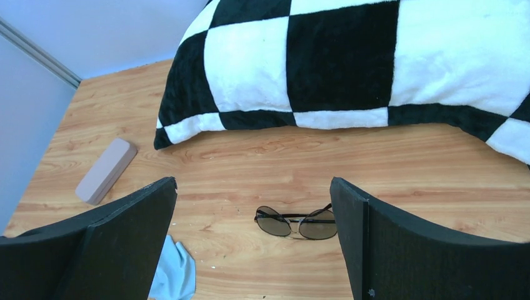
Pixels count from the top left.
distance camera to the pink rounded-rectangle case at 106,169 (inches)	24.5
longest side of the pink rounded-rectangle case at 106,169 (inches)	6.4
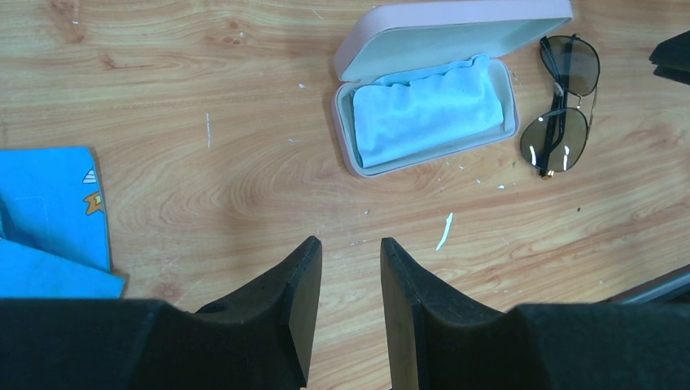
distance camera to the sunglasses at 562,106 (inches)	13.5
